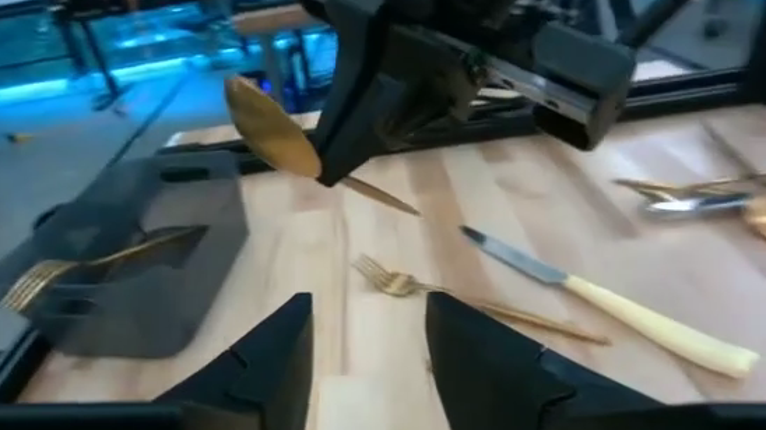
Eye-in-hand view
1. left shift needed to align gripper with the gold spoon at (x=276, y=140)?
yes
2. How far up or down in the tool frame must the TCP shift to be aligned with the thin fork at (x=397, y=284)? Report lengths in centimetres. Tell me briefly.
Shift 11 centimetres down.
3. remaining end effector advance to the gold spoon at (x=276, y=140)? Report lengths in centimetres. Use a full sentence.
Depth-wise, along the approach, the gold spoon at (x=276, y=140) lies in front of the fingers by 9 centimetres.
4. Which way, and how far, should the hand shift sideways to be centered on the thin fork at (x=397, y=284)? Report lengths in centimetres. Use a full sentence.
The arm's lateral step to align the jaws with the thin fork at (x=397, y=284) is 4 centimetres to the right.
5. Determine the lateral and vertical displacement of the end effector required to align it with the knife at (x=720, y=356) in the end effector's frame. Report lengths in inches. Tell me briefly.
Go 9 inches to the right and 4 inches down.
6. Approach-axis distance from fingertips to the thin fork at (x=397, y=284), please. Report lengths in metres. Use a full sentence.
Depth-wise, along the approach, the thin fork at (x=397, y=284) lies in front of the fingers by 0.23 metres.
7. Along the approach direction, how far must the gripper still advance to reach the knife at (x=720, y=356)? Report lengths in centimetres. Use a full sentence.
The approach-axis offset between the TCP and the knife at (x=720, y=356) is 13 centimetres.
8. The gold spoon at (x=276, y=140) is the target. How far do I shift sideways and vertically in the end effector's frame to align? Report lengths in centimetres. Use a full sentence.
The gripper should go 3 centimetres to the left and 3 centimetres up.
